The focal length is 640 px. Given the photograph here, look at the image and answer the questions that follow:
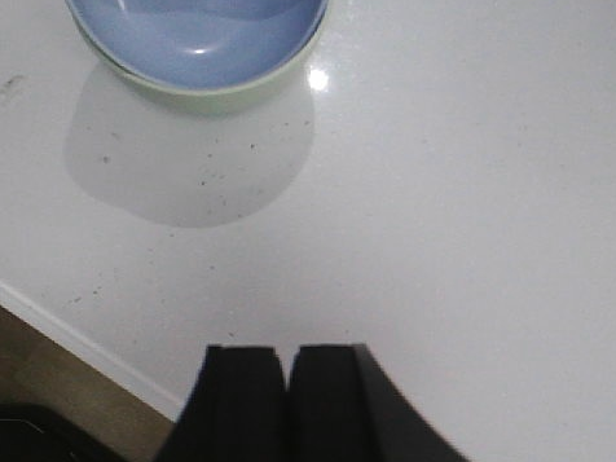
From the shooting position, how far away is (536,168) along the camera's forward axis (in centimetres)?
36.6

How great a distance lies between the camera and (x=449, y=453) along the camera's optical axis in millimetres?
86

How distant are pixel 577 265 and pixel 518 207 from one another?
43mm

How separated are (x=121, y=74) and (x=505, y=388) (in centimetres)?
24.3

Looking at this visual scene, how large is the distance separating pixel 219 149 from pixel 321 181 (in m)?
0.060

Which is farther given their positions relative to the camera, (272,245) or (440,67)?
(440,67)

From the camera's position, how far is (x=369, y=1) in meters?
0.398

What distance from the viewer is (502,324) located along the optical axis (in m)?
0.335

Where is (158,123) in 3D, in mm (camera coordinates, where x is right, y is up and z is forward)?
(-85, 61, 359)

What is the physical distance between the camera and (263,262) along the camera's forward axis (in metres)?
0.335

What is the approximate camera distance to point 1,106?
354 mm

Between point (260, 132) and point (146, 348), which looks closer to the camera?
point (146, 348)

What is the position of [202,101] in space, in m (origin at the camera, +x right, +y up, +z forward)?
(-0.052, 0.063, 0.309)

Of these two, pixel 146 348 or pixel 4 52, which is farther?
pixel 4 52

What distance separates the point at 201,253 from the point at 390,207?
106mm

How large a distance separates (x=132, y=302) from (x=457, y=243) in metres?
0.174

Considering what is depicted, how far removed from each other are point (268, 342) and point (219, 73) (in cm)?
15.2

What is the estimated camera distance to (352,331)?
1.073ft

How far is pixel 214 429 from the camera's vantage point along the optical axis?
91 millimetres

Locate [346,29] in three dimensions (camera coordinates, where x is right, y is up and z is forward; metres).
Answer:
(0.023, 0.123, 0.390)

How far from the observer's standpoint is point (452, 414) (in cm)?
31.8

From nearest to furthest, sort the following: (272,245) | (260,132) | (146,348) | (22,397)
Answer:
(146,348) < (272,245) < (260,132) < (22,397)

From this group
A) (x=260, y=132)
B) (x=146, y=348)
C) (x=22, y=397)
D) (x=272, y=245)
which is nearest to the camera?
(x=146, y=348)
